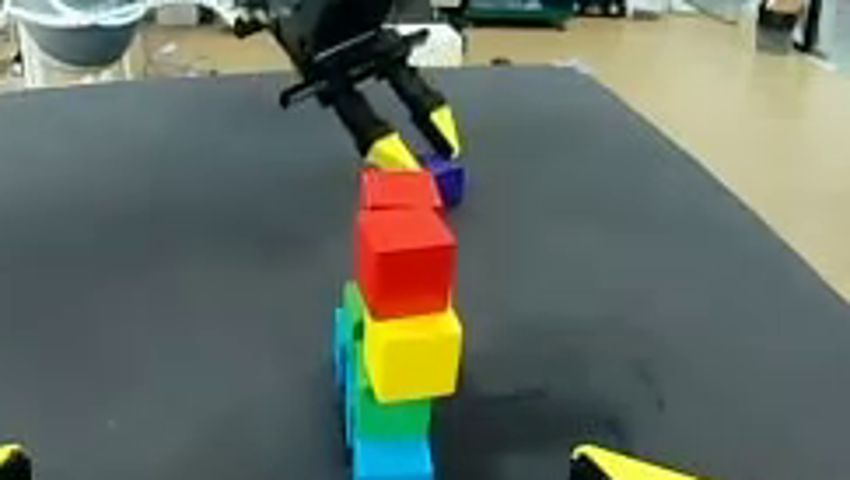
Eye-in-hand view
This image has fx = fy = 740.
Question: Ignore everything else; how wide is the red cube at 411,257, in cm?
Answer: Around 3.3 cm.

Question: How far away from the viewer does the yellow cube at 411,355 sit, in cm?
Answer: Around 26.2 cm.

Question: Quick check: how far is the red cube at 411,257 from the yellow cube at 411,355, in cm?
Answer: Around 3.7 cm.

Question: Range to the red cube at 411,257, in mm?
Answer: Around 256 mm.

